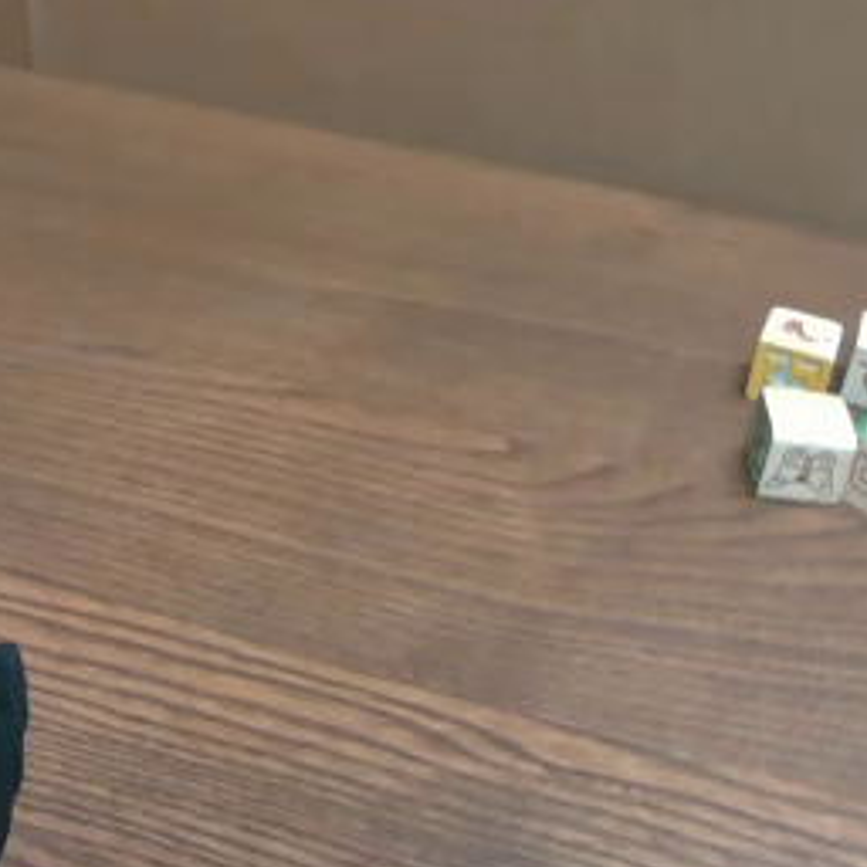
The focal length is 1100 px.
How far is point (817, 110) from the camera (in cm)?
60.5
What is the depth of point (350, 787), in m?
0.277
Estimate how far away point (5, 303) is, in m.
0.452
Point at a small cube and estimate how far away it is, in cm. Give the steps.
Pixel: (804, 441)
Edge pixels: (796, 499), (808, 391)
Apparent size = sqrt((808 - 796)^2 + (499 - 391)^2) = 109 px
Actual size ≈ 3.9 cm
Depth = focal length * actual size / apparent size = 1100 * 3.9 / 109 = 39.4 cm
